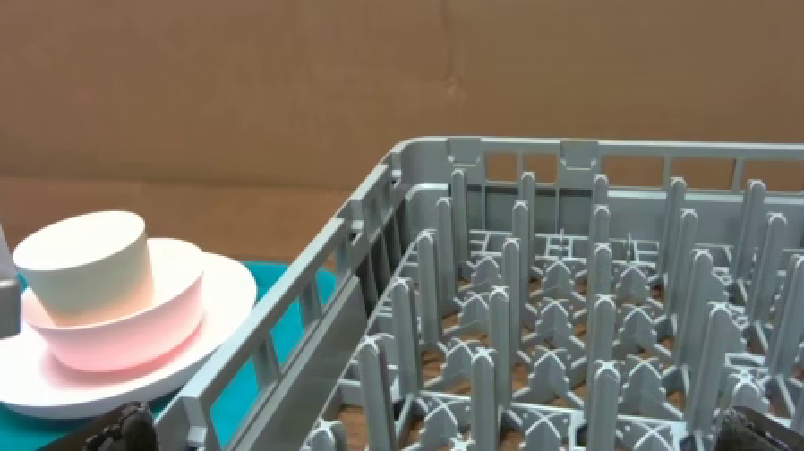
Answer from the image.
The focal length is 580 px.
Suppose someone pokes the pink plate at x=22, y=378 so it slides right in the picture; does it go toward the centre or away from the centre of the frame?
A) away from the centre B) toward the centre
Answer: B
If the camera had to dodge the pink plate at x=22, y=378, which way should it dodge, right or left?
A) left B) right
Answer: B
